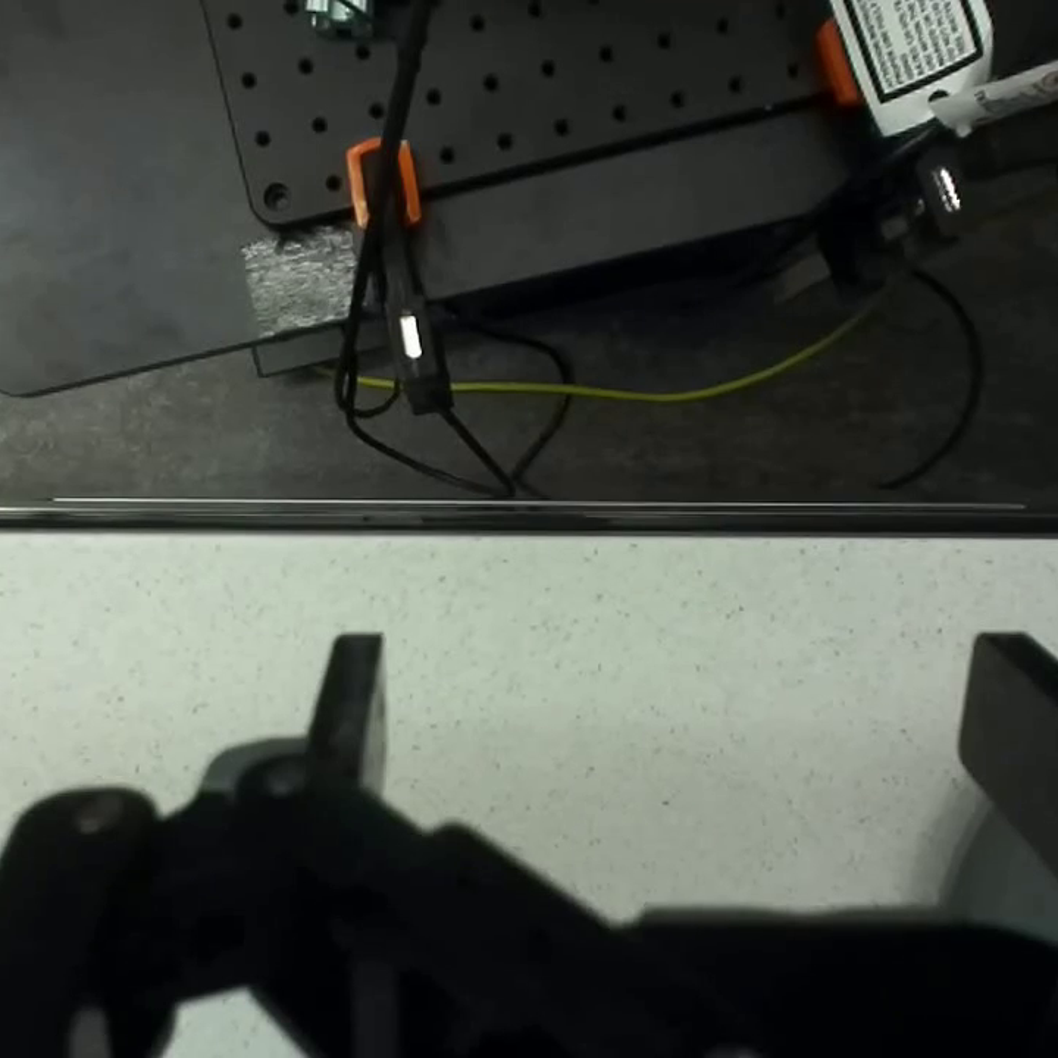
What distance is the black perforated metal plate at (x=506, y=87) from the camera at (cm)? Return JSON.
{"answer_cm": 46.4}
